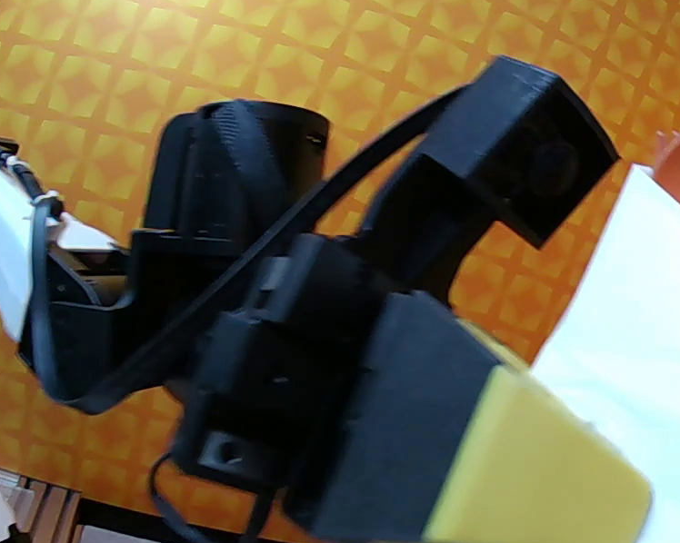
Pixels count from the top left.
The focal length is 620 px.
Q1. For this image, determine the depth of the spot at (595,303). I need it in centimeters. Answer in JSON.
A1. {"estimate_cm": 12.3}

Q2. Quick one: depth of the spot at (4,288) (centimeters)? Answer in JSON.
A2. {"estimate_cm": 28.5}

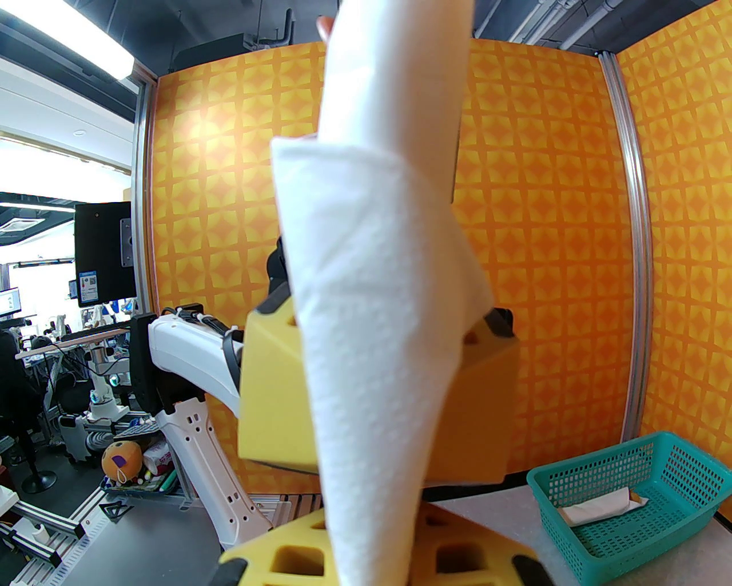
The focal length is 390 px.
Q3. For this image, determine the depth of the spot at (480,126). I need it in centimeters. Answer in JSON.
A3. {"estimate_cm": 64.5}

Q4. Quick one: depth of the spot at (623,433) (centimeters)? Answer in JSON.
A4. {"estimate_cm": 73.3}

